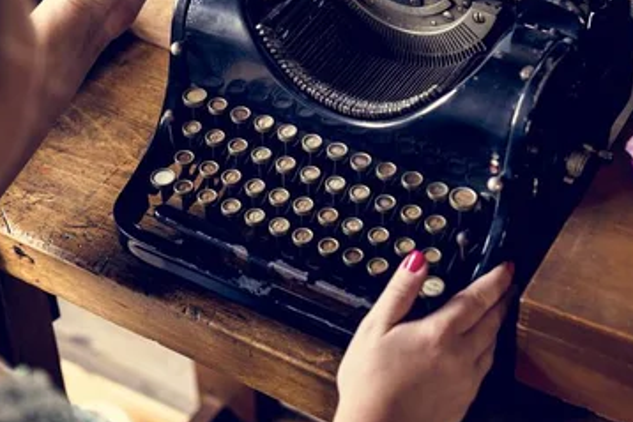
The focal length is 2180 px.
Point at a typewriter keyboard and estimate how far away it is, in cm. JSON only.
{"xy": [315, 200], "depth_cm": 156.5}
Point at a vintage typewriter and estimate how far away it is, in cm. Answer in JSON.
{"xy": [391, 82], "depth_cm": 159.9}
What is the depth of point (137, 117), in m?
1.71
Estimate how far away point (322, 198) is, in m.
1.56
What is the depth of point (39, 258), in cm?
161.4
